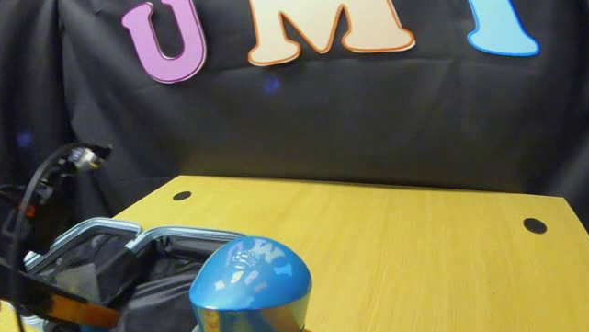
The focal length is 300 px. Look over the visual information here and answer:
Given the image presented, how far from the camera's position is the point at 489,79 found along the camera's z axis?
0.527 meters

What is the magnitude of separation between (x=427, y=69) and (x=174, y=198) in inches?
29.55

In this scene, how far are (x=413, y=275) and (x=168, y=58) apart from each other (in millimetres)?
808

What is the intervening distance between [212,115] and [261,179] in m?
0.242

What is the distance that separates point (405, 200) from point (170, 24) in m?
0.780

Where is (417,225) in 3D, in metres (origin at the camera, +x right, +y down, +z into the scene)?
(0.248, 0.125, 0.539)

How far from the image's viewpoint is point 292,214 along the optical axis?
0.630 m

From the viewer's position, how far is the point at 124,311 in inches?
13.63

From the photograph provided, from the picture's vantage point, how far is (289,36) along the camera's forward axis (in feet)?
2.036

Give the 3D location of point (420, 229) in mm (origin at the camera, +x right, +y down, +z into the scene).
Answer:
(250, 131, 529)

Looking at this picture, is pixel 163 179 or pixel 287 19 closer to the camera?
pixel 287 19

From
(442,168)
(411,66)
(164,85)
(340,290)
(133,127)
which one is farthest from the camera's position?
(133,127)

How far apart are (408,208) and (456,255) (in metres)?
0.181

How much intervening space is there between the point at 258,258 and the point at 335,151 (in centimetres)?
62.9

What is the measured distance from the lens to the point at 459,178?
25.23 inches

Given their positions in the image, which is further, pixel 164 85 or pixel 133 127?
pixel 133 127

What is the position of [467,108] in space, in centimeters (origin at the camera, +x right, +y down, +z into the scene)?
(38.9, -15.8, 57.2)

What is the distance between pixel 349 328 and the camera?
331 millimetres

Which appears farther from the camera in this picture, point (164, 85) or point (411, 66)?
point (164, 85)

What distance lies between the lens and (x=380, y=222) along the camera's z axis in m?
0.568

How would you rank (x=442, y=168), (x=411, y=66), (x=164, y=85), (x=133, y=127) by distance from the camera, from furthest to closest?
(x=133, y=127) > (x=164, y=85) > (x=442, y=168) > (x=411, y=66)

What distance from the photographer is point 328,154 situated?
0.721 metres

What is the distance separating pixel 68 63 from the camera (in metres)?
0.800
